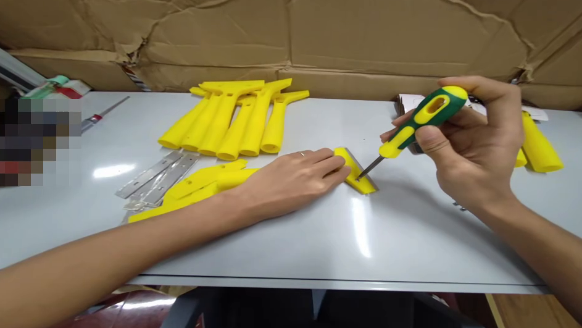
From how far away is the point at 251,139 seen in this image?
0.30 meters

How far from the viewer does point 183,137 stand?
31.1 cm

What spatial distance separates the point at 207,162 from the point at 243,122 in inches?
3.77

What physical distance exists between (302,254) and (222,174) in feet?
0.56

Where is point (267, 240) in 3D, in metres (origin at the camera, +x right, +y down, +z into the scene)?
(-0.026, 0.117, 0.227)

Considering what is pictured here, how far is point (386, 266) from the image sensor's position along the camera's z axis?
0.19 meters

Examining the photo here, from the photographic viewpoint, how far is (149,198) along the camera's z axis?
0.28 metres

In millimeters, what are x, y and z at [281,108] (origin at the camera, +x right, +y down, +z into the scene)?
(-14, -124, 349)

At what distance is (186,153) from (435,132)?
0.32 meters

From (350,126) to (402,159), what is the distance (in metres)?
0.11

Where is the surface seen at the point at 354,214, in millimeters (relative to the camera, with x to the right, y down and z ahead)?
(79, 83, 233)

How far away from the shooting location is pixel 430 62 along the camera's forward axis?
1.023 feet

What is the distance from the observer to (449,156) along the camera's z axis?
145 mm

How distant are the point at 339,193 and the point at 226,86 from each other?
299mm

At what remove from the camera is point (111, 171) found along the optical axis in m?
0.32

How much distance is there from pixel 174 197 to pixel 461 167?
0.32 metres

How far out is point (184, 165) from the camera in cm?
30.9

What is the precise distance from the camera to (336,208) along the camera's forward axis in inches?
9.43
